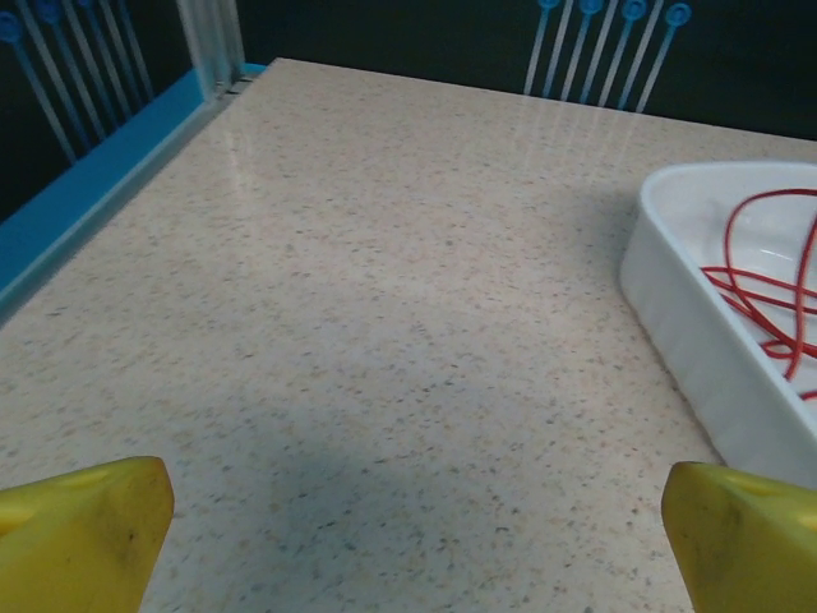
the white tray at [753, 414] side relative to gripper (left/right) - Right.
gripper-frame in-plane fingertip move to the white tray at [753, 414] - Right by 137 mm / down by 57 mm.
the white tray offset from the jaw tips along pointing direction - 92 mm.
